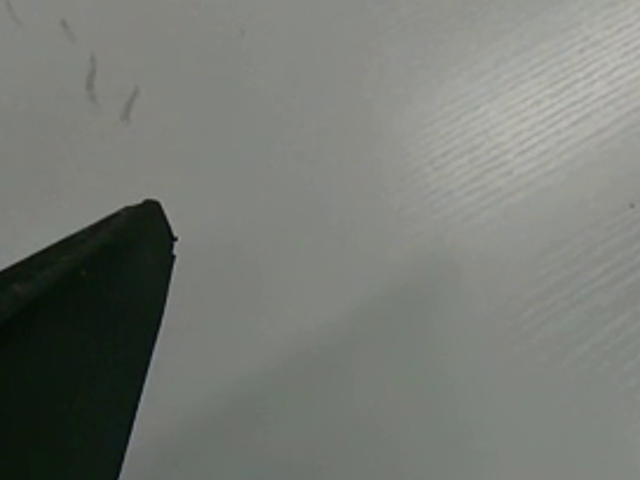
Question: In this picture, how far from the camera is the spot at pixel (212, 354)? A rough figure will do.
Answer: 35 centimeters

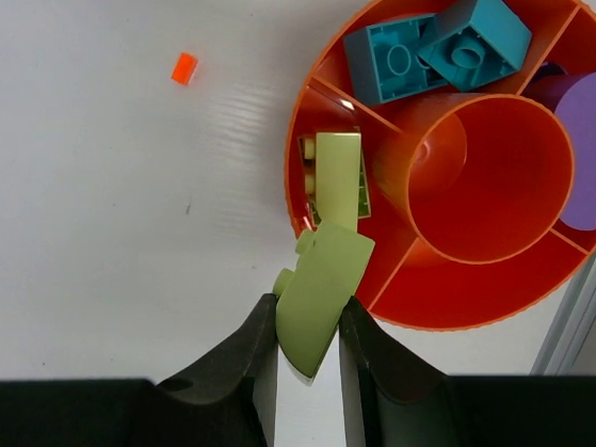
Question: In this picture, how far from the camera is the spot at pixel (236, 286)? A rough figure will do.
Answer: 28 centimeters

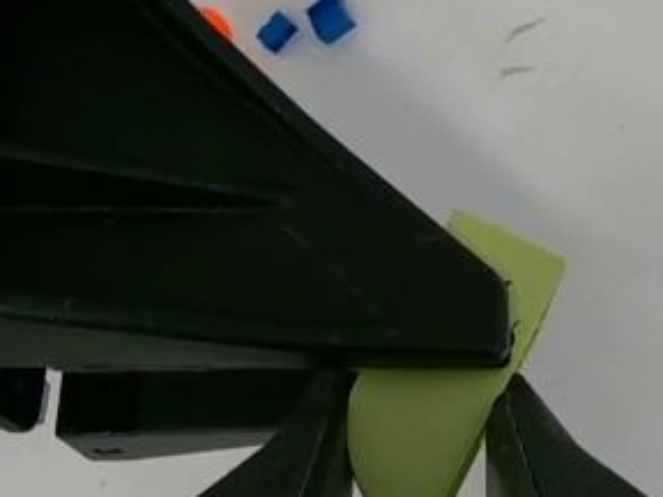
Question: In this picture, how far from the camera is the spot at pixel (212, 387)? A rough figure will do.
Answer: 16 centimeters

